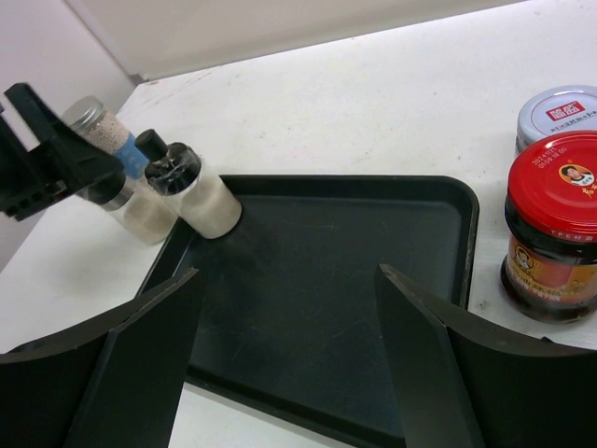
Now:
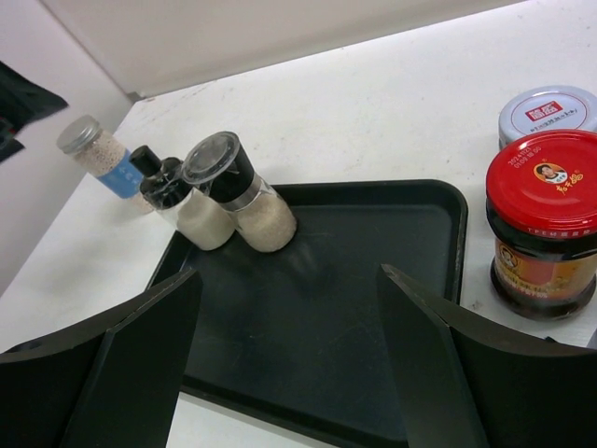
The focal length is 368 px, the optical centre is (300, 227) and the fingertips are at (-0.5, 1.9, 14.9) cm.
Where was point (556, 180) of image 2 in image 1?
[582, 183]
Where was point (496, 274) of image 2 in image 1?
[507, 275]
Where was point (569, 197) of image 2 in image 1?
[594, 200]
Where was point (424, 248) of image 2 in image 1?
[433, 245]
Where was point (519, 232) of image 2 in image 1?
[539, 234]
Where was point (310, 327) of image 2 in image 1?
[313, 320]
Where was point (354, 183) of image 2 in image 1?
[363, 176]
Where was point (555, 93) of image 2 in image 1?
[577, 93]
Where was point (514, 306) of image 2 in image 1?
[524, 307]
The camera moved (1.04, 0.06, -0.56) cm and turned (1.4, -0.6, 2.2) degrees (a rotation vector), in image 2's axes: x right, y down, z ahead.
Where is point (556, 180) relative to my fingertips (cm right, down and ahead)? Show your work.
Match in image 1: (582, 183)
Lens distortion: small
Corrected for the turn = (582, 183) rotated by (-1.4, 0.6, -2.2) degrees = (586, 181)
Shift in x = 586 - 556 = 30 px
Pixels from centre = 586 - 300 = 286 px
Depth = (focal length · move right - pixels from centre · move ahead) / shift = (368 · 1.04 - 286 · (-0.56)) / 30 = (382.72 - (-160.16)) / 30 = 542.88 / 30 = 18.1 cm
Right of the camera ≈ 12.8 cm
Down from the camera ≈ -2.3 cm
Offset = (right, down, depth) - fingertips = (12.8, -2.3, 18.1) - (-0.5, 1.9, 14.9) = (13.3, -4.2, 3.2) cm
Between the fingers? no
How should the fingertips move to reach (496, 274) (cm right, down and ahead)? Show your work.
Match in image 1: (507, 275)
Lens distortion: small
Corrected for the turn = (507, 275) rotated by (-1.4, 0.6, -2.2) degrees = (515, 276)
Shift in x = 515 - 496 = 19 px
Pixels from centre = 515 - 300 = 215 px
Depth = (focal length · move right - pixels from centre · move ahead) / shift = (368 · 1.04 - 215 · (-0.56)) / 19 = (382.72 - (-120.4)) / 19 = 503.12 / 19 = 26.5 cm
Right of the camera ≈ 14.3 cm
Down from the camera ≈ 3.5 cm
Offset = (right, down, depth) - fingertips = (14.3, 3.5, 26.5) - (-0.5, 1.9, 14.9) = (14.8, 1.6, 11.6) cm
Between the fingers? no
